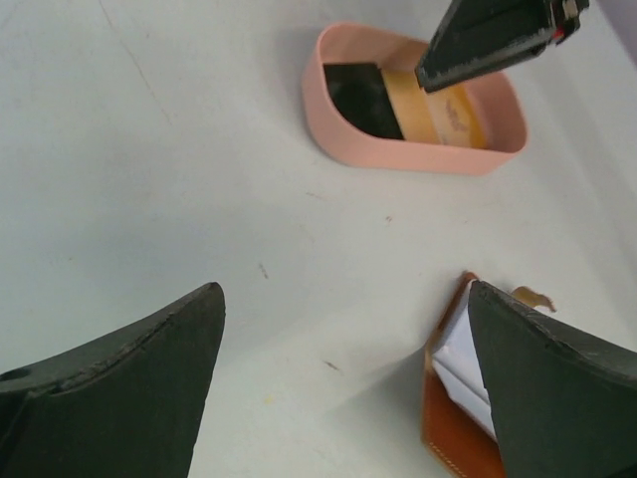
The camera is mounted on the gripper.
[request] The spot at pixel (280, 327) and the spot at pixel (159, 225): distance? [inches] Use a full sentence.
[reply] The spot at pixel (280, 327) and the spot at pixel (159, 225) sit about 4 inches from each other.
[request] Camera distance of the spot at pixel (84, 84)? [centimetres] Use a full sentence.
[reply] Relative to the camera, the spot at pixel (84, 84) sits at a depth of 27 centimetres.
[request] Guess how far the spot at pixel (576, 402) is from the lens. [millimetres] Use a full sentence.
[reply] The z-distance from the camera to the spot at pixel (576, 402) is 75 millimetres.
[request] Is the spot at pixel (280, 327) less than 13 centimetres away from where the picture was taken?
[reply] Nope
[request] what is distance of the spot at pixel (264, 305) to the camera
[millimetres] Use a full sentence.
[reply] The camera is separated from the spot at pixel (264, 305) by 257 millimetres.
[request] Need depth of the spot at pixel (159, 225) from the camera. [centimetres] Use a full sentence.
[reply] From the lens, the spot at pixel (159, 225) is about 25 centimetres away.
